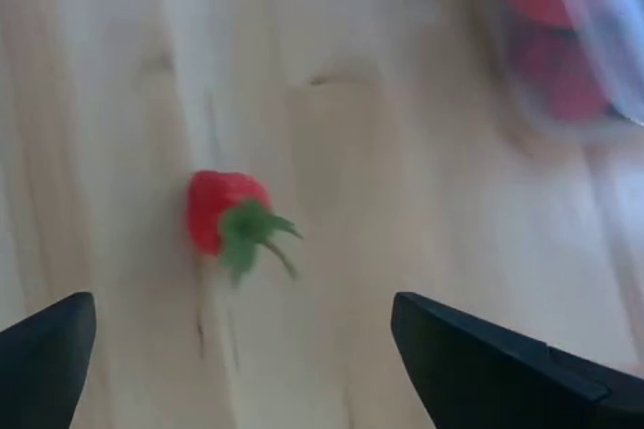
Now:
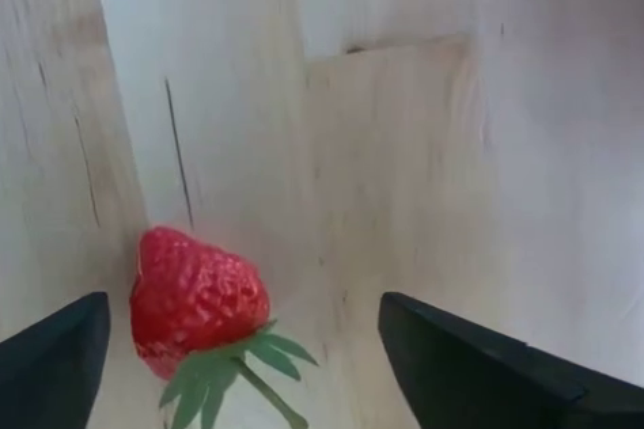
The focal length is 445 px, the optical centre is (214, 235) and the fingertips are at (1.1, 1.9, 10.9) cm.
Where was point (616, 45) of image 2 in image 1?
[460, 86]
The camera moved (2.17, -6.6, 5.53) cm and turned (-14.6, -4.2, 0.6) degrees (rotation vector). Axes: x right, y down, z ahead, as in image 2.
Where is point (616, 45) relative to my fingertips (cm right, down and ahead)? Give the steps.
In image 1: (460, 86)
Lens distortion: small
Corrected for the turn = (460, 86) rotated by (14.6, 4.2, -0.6) degrees = (540, -71)
Shift in y = -71 - 45 = -116 px
Pixels from centre = -71 - 235 = -306 px
Depth = (focal length * move down - pixels from centre * move ahead) / shift = (445 * (-6.6) - (-306) * 5.53) / (-116) = (-2937 - (-1692.18)) / (-116) = -1244.82 / (-116) = 10.7 cm
Right of the camera: about 9.8 cm
Down from the camera: about -4.7 cm
From the fingertips = (right, down, depth) - fingertips = (9.8, -4.7, 10.7) - (1.1, 1.9, 10.9) = (8.7, -6.6, -0.2) cm
Between the fingers? no
